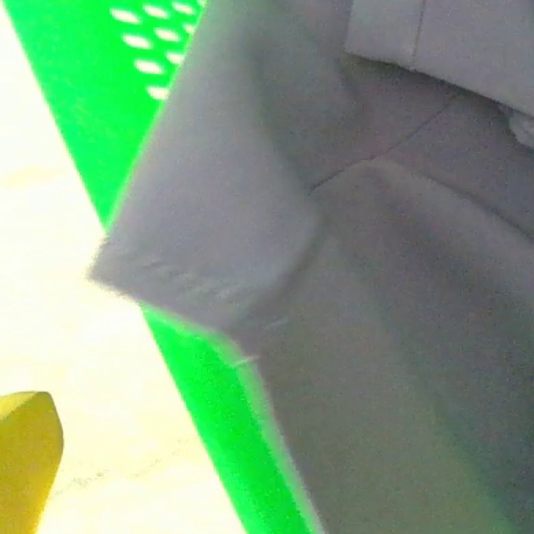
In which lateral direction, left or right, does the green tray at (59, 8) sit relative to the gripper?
Left

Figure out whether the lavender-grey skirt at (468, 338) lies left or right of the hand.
Right

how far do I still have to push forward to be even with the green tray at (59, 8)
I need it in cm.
6.3 cm

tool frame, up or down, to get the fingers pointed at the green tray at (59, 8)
Up

